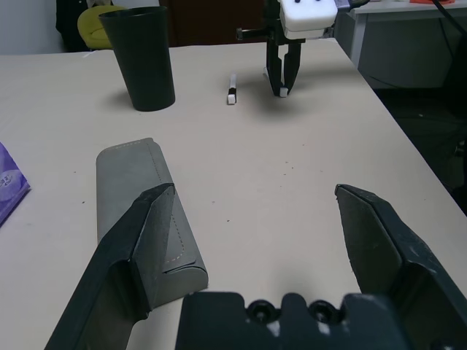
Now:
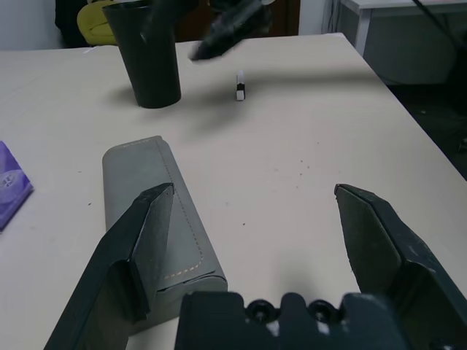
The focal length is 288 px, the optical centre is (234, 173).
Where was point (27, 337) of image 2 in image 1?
[21, 323]
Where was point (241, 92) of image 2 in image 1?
[233, 96]
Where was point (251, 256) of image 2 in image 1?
[232, 250]
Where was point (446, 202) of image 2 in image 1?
[418, 200]
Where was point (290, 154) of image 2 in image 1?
[275, 156]
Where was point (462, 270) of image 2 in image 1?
hidden
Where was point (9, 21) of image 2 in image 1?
[11, 25]
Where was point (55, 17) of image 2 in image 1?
[56, 21]
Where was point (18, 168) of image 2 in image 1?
[16, 168]
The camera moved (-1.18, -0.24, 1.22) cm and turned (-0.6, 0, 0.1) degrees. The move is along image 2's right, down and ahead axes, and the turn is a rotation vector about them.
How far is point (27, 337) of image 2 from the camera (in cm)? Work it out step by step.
Match in image 1: (21, 323)
Lens distortion: too large to triangulate
Estimated depth ≈ 14.8 cm
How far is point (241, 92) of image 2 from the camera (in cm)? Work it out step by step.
Match in image 1: (233, 96)
Lens distortion: small
Without the rotation = (233, 96) rotated by (0.6, 0, -0.1) degrees = (233, 93)
Shift in x = 233 - 241 = -8 px, too small to triangulate
Estimated depth ≈ 37.1 cm
